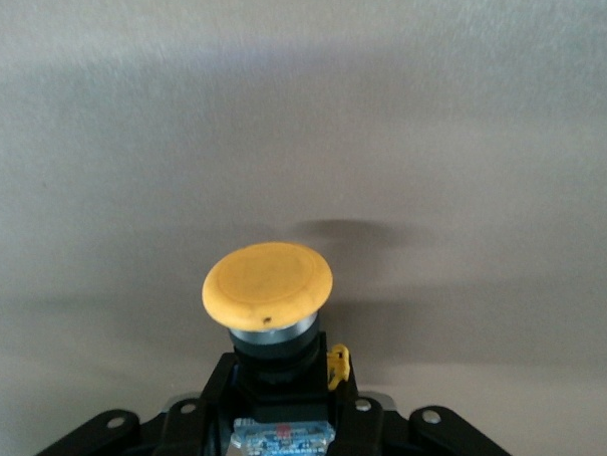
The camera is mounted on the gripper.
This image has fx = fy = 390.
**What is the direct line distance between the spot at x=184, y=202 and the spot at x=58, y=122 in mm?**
54 mm

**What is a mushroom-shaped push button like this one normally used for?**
It is normally pressed by hand to operate a switch on a machine or control panel.

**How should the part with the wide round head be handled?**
Grip it firmly by its body and avoid pressing down on the head.

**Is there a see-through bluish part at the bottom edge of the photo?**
Yes, a see-through bluish part is visible there.

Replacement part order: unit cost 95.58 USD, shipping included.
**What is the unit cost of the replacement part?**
The unit cost is 95.58 USD.

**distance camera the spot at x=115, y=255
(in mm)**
167 mm

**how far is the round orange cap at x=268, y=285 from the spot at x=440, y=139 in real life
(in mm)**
76 mm

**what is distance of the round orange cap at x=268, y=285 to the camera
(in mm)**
116 mm

